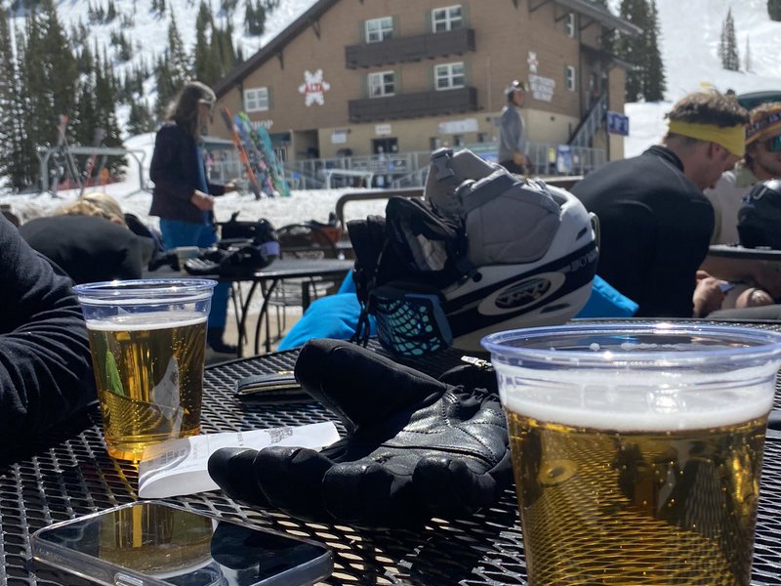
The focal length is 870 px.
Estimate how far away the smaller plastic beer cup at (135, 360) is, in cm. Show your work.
Edge pixels: (136, 280), (136, 465)
Real size ≈ 24.1 cm
Size in the image = 465 − 280 = 185 px
Depth = focal length × real size ÷ size in the image = 870 × 24.1 ÷ 185 = 113.3 cm
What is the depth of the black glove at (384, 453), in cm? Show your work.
Edge pixels: (216, 451), (480, 511)
Real size ≈ 28.5 cm
Size in the image = √((480 − 216)² + (511 − 451)²) = 271 px
Depth = focal length × real size ÷ size in the image = 870 × 28.5 ÷ 271 = 91.5 cm
